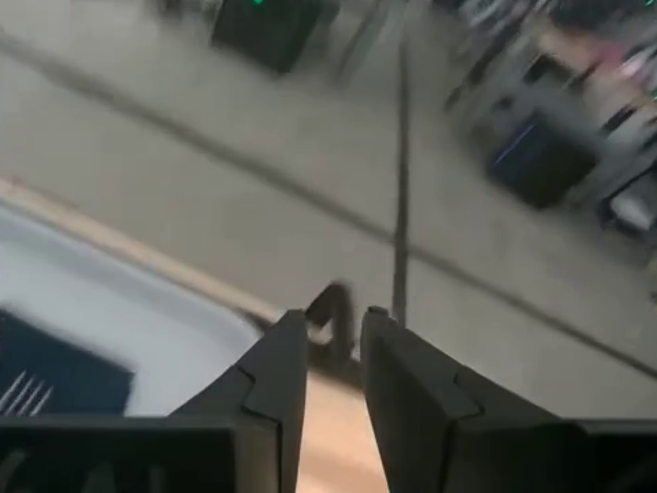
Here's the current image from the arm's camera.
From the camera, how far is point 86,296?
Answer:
345 mm
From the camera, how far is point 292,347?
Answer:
82 mm
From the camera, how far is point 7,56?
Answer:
1736 mm
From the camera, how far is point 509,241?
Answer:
2686 mm
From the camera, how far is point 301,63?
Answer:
2957 mm
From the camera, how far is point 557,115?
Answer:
3034 mm
